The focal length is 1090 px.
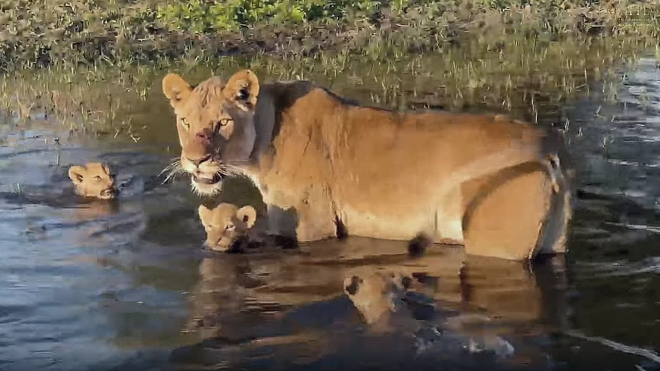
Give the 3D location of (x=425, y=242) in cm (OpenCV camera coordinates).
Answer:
(67, 40, 768)

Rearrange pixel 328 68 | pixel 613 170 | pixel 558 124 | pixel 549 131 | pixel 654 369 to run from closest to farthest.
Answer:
pixel 654 369 → pixel 549 131 → pixel 613 170 → pixel 558 124 → pixel 328 68

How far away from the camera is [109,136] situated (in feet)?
40.8

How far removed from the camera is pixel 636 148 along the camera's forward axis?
10.6 meters

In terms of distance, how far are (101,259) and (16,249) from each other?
744 millimetres

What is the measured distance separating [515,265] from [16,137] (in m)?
7.27

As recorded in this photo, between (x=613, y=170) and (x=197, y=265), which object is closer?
(x=197, y=265)

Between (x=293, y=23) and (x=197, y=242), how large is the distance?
44.4 ft

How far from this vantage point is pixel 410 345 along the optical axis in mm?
5844

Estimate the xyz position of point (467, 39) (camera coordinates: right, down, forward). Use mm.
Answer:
(2580, -2745, 20516)

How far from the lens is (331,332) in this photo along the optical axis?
609cm

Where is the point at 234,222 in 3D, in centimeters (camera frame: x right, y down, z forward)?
(-69, 27, 796)

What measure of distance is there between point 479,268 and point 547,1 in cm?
1743

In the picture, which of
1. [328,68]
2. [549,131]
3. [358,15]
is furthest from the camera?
[358,15]

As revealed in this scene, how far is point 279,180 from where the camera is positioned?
7.91 m

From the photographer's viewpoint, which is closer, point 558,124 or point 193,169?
point 193,169

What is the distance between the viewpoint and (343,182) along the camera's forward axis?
7832 millimetres

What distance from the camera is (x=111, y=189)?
9688 mm

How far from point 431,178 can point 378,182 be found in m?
0.44

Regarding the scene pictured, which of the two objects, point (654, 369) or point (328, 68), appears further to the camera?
point (328, 68)

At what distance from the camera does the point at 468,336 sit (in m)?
5.98

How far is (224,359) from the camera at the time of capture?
573cm

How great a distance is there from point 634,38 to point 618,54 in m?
1.98
